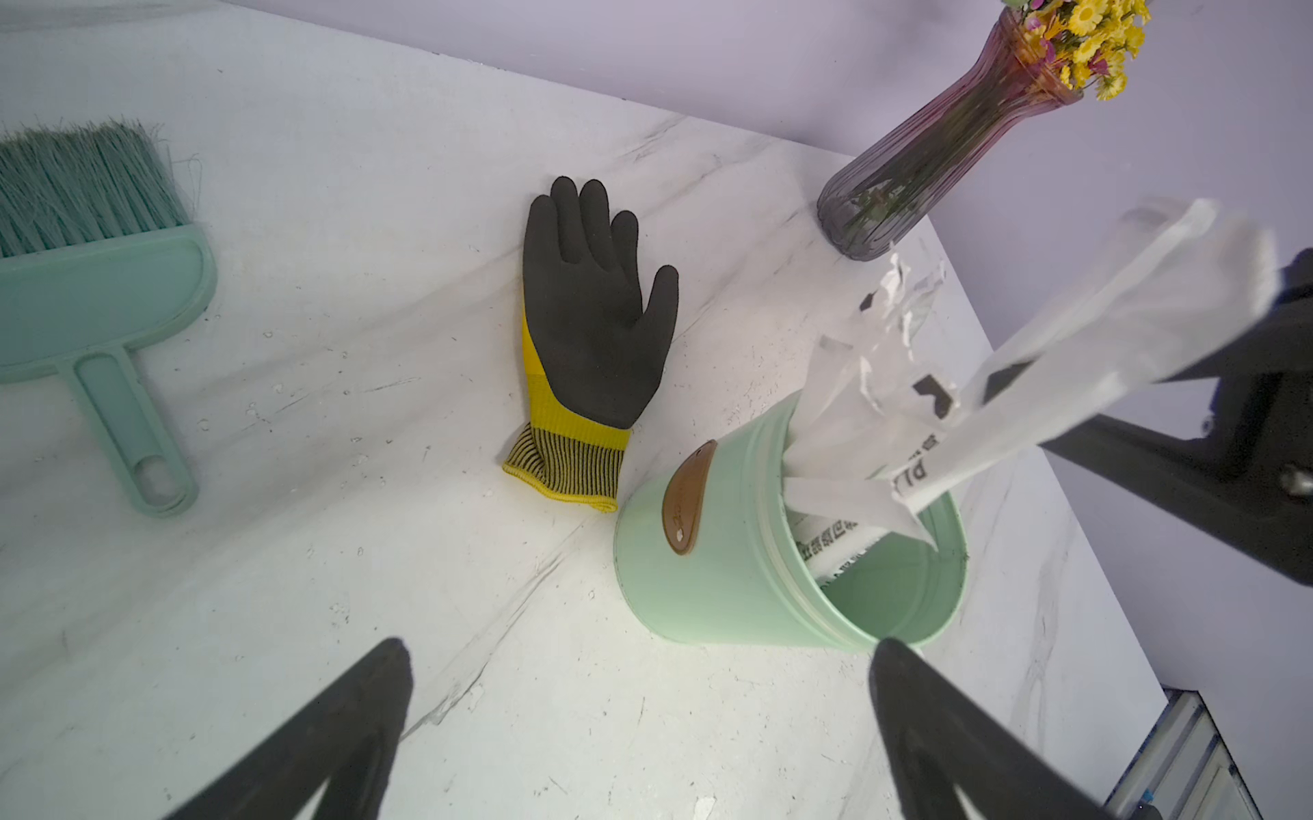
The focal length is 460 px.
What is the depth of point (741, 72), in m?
0.495
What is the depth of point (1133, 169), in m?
0.542
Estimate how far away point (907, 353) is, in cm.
12.4
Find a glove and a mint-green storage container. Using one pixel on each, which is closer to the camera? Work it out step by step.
Glove: pixel (595, 343), depth ≈ 32.3 cm
Mint-green storage container: pixel (732, 593), depth ≈ 19.7 cm
Depths: 19.7 < 32.3
Closer: mint-green storage container
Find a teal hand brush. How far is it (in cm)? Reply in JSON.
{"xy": [107, 263], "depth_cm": 22.4}
